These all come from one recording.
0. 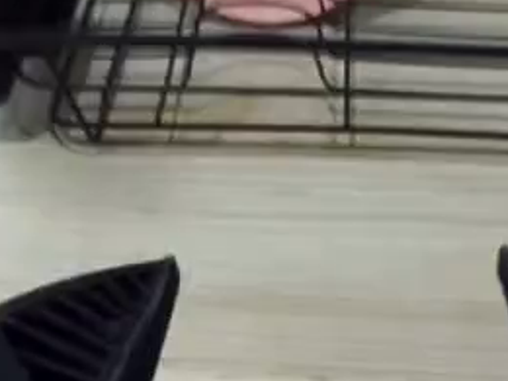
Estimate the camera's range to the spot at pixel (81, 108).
18 inches
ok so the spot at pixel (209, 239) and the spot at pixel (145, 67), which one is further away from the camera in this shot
The spot at pixel (145, 67)
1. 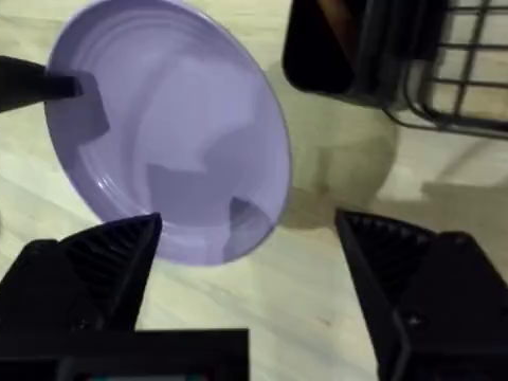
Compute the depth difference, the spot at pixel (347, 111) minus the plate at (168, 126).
4 inches
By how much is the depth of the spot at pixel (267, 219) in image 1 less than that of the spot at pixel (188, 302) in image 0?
6 inches
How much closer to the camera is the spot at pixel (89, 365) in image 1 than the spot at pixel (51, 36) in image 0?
10 inches
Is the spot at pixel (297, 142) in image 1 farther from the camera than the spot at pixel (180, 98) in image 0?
No
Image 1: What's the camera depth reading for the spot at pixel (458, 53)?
12 inches
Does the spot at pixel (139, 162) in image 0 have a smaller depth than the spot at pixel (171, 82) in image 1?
No
